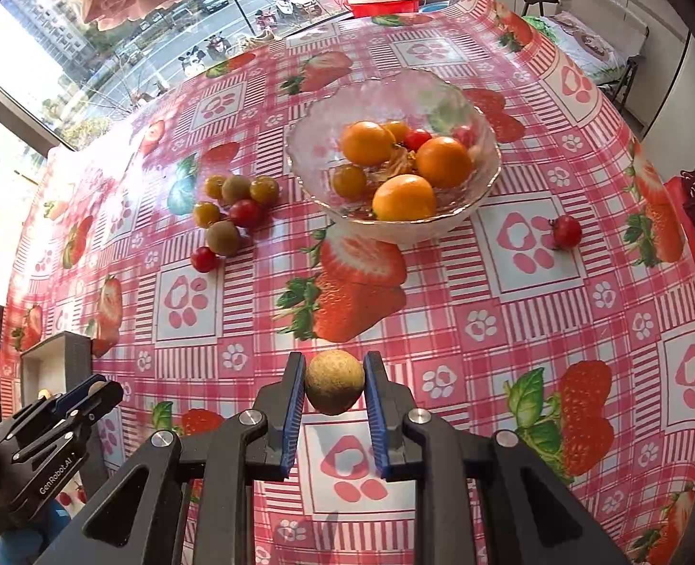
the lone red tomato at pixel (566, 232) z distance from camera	147 millimeters.
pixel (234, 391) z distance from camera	175 millimeters.
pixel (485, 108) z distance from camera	205 millimeters.
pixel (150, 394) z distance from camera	187 millimeters.
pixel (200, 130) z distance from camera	274 millimeters.
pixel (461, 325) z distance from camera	160 millimeters.
